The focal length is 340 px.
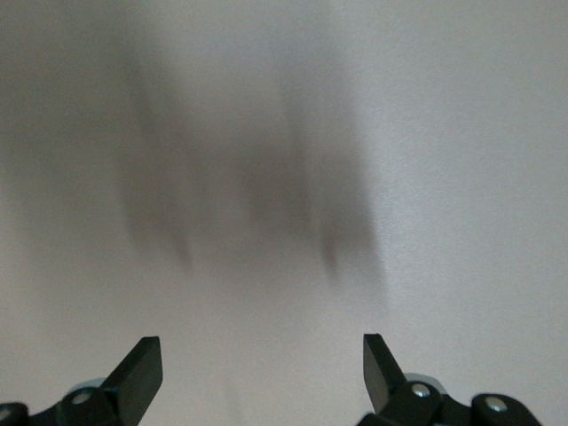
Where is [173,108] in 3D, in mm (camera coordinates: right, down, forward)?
(-69, -65, 210)

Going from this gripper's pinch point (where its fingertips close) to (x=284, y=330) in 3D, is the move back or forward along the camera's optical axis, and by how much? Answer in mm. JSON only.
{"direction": "forward", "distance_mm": 62}

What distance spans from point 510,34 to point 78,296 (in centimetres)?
31.3

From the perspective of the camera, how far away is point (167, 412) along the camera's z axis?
245mm

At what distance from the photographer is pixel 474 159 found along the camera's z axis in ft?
0.645

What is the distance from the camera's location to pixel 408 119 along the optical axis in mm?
197

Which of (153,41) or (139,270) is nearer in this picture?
(153,41)

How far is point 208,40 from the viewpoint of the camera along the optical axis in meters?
0.201

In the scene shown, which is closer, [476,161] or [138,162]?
[476,161]

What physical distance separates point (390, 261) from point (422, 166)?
6.0 centimetres

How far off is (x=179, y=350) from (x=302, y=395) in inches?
3.52

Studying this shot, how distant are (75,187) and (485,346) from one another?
0.925 ft

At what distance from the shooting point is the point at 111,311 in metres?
0.237

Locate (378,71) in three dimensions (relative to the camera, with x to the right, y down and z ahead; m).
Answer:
(0.052, -0.081, 0.194)

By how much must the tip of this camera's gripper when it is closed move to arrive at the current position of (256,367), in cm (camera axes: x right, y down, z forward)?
(-1.0, 4.5, 6.9)

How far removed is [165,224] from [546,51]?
0.241 meters

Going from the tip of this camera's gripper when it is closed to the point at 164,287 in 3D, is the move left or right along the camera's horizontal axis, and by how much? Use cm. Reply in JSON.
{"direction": "left", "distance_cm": 7.1}

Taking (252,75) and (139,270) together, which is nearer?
(252,75)

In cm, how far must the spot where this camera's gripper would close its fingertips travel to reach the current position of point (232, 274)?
6.7

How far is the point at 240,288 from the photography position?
0.736 ft

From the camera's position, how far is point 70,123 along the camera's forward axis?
0.715 ft

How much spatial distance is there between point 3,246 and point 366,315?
25.2 centimetres

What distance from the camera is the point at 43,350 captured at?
248 mm

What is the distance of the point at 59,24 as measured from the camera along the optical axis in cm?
20.8

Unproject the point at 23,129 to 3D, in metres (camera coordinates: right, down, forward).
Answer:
(-0.171, -0.056, 0.222)
